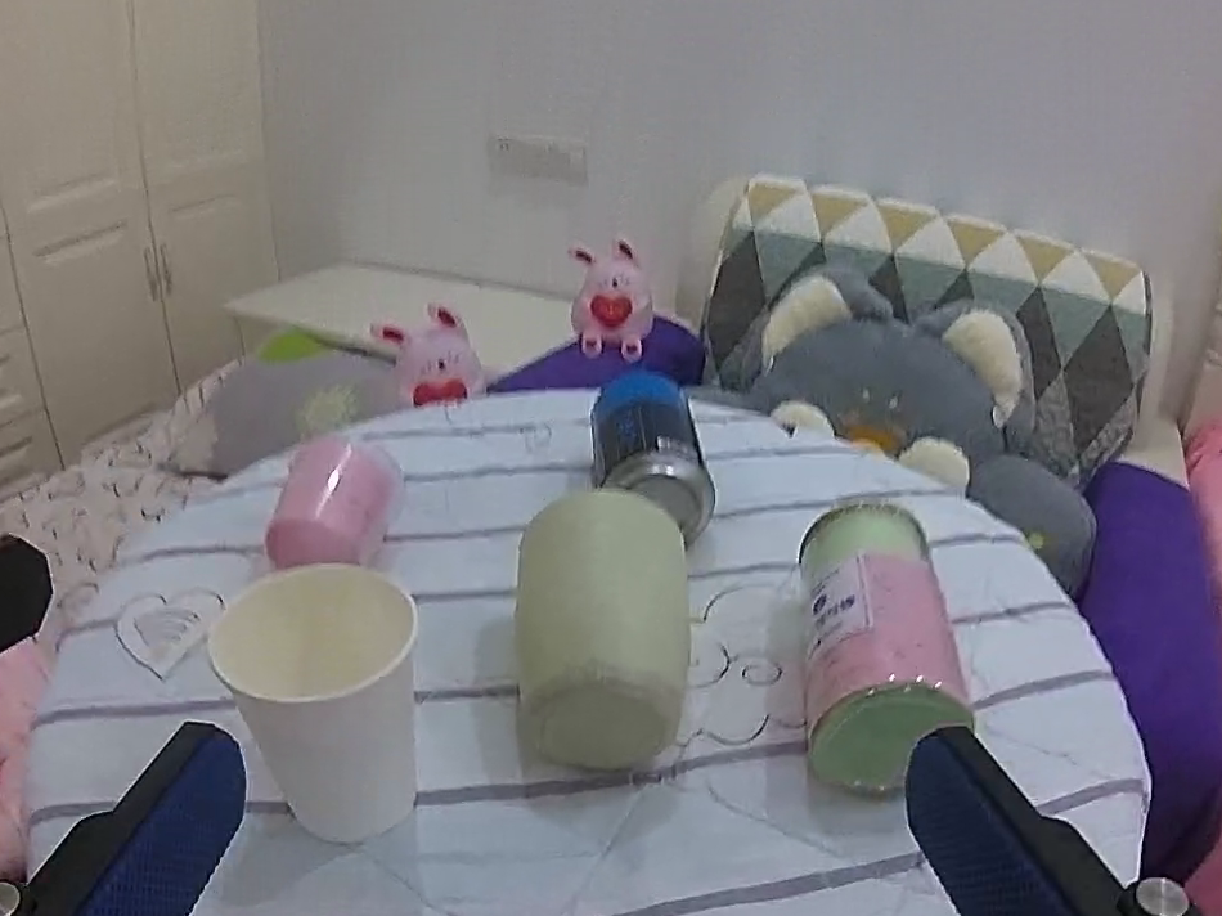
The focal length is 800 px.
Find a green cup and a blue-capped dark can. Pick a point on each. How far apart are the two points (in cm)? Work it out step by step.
Green cup: pixel (602, 623), depth ≈ 29.8 cm
Blue-capped dark can: pixel (646, 443), depth ≈ 42.8 cm
Offset across the image ≈ 8.3 cm
Depth offset = 42.8 − 29.8 = 13.0 cm
Total distance = √(offset across the image² + depth offset²) = √(8.3² + 13.0²) = 15.4 cm
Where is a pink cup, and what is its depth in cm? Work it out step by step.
Location: (338, 501)
Edges: (281, 491), (386, 526)
Apparent size = √((386 − 281)² + (526 − 491)²) = 111 px
Real size ≈ 5.9 cm
Distance from the camera = focal length × real size / apparent size = 800 × 5.9 / 111 = 42.5 cm
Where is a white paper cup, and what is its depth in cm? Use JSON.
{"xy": [310, 651], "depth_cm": 28.5}
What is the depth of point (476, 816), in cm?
28.7
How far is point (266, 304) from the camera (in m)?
1.654
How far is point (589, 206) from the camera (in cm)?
146.6
